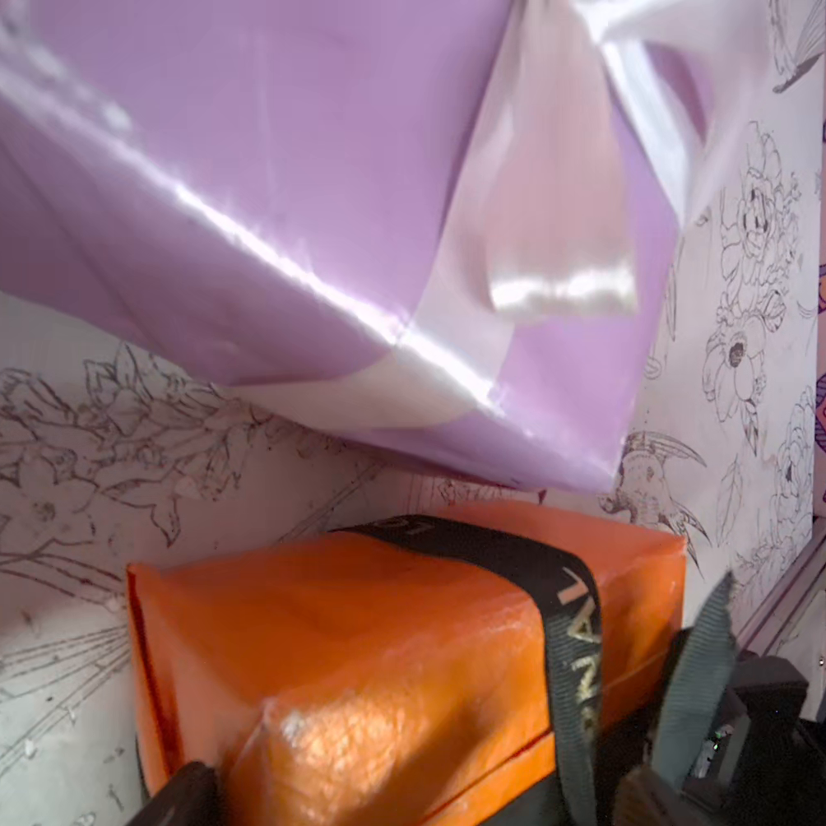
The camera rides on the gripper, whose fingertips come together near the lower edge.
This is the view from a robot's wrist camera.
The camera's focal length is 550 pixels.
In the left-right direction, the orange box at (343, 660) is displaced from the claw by 1.3 cm to the left.
